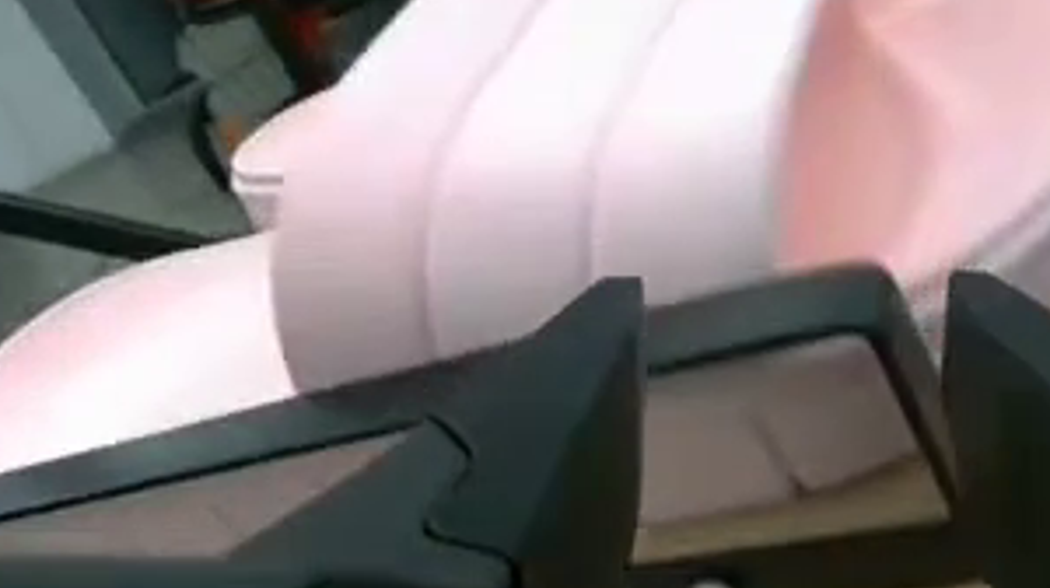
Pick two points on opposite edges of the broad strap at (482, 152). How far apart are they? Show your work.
Physical size ≈ 7.5 cm
Opposite edges: (280, 203), (803, 72)
Size in the image = sqrt((803 - 280)^2 + (203 - 72)^2) = 539 px
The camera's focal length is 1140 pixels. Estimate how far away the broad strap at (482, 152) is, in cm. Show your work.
Distance from the camera = focal length * physical size / size in the image = 1140 * 7.5 / 539 = 15.9 cm
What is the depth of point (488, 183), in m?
0.150
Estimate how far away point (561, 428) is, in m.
0.072
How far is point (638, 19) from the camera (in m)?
0.177
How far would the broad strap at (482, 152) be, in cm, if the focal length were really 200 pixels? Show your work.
Distance from the camera = focal length * physical size / size in the image = 200 * 7.5 / 539 = 2.8 cm
